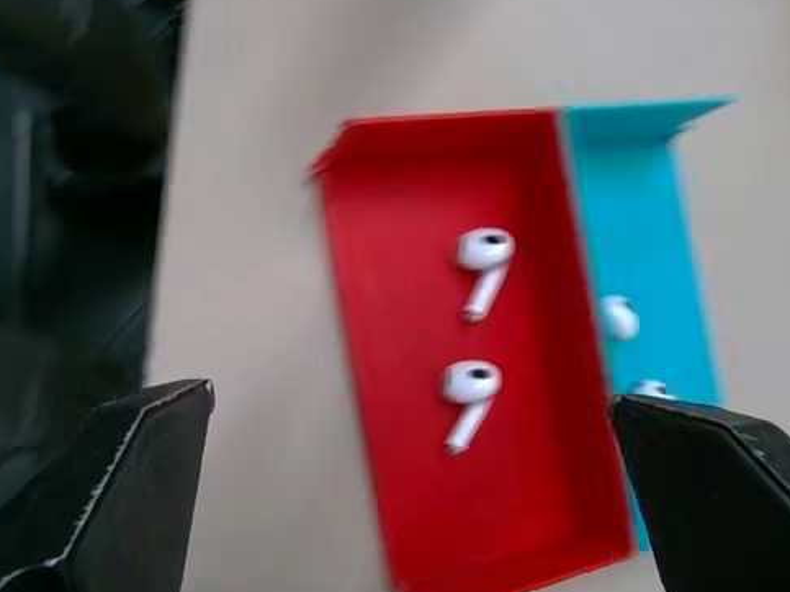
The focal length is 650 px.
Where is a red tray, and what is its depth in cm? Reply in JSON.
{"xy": [511, 515], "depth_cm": 22.0}
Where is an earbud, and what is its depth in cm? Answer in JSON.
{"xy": [470, 383], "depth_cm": 21.1}
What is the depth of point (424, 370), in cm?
21.7
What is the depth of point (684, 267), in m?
0.252
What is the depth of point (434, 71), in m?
0.232
